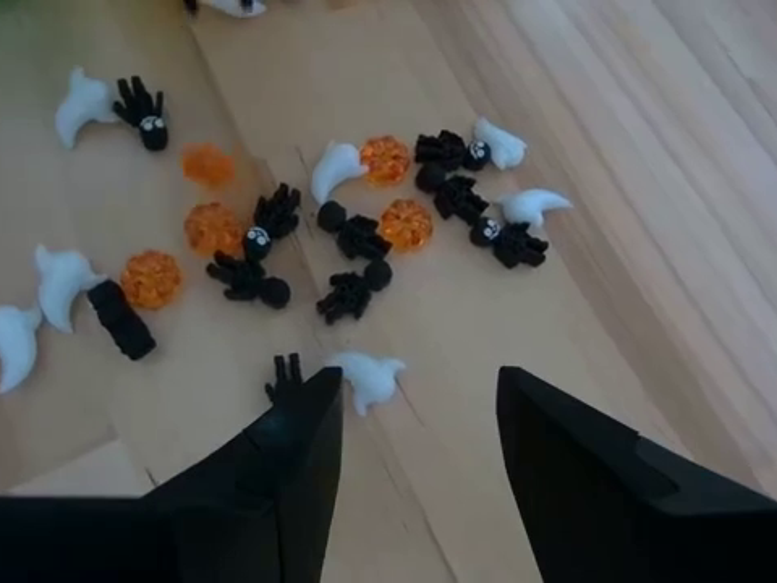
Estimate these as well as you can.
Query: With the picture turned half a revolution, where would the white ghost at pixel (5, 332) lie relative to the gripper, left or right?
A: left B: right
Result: B
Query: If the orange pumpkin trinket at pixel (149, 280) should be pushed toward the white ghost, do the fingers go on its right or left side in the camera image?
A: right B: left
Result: A
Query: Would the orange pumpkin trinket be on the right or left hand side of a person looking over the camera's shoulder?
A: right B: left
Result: B
